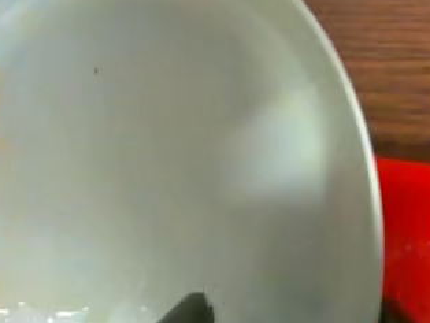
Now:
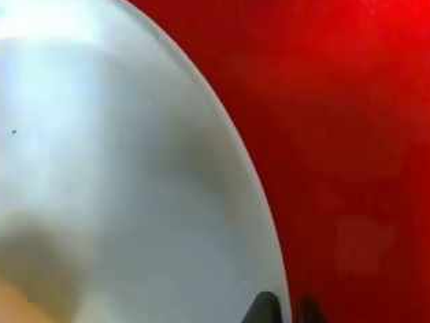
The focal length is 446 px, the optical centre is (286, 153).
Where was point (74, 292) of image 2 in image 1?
out of view
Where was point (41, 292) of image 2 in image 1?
out of view
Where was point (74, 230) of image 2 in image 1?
out of view
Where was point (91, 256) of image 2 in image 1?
out of view
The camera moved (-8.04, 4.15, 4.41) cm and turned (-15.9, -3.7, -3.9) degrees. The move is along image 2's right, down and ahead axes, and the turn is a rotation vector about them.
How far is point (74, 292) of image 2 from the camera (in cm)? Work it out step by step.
Same point in image 1: out of view, so can't triangulate
Depth ≈ 12.0 cm
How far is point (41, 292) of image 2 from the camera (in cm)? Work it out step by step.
Same point in image 1: out of view, so can't triangulate
Depth ≈ 12.3 cm
